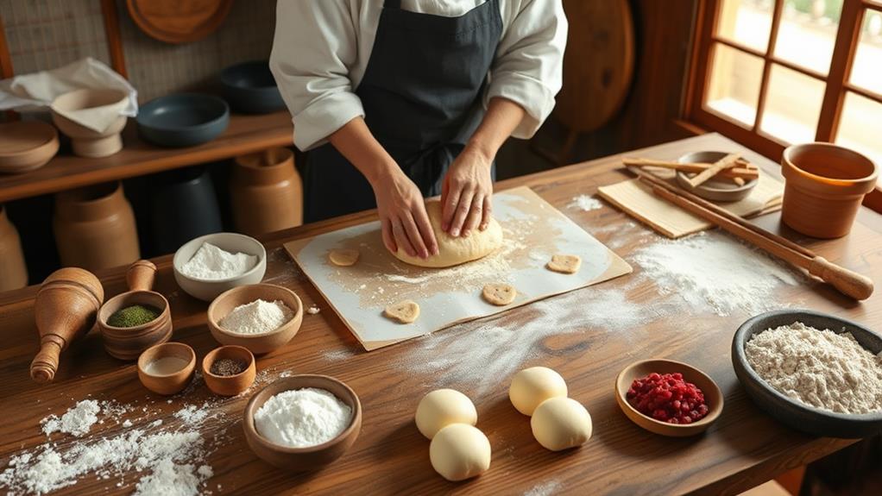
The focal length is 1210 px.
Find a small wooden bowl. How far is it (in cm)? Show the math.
Location: (303, 453)
Edges: (246, 442), (361, 409)
Size in the image = √((361 - 246)² + (442 - 409)²) = 120 px
Actual size ≈ 14.1 cm
Depth = focal length × actual size / size in the image = 1210 × 14.1 / 120 = 142.2 cm
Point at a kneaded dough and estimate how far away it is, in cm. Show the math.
Location: (456, 244)
Edges: (393, 254), (501, 238)
Size in the image = √((501 - 393)² + (254 - 238)²) = 109 px
Actual size ≈ 16.7 cm
Depth = focal length × actual size / size in the image = 1210 × 16.7 / 109 = 185.4 cm
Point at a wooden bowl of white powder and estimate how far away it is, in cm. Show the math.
Location: (303, 422)
Edges: (245, 432), (361, 411)
Size in the image = √((361 - 245)² + (432 - 411)²) = 118 px
Actual size ≈ 14.2 cm
Depth = focal length × actual size / size in the image = 1210 × 14.2 / 118 = 145.6 cm
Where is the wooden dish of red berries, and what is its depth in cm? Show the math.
Location: (669, 398)
Edges: (615, 384), (721, 411)
Size in the image = √((721 - 615)² + (411 - 384)²) = 109 px
Actual size ≈ 13.7 cm
Depth = focal length × actual size / size in the image = 1210 × 13.7 / 109 = 152.1 cm
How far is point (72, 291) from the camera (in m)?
1.66
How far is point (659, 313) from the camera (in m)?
1.73
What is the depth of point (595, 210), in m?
2.02
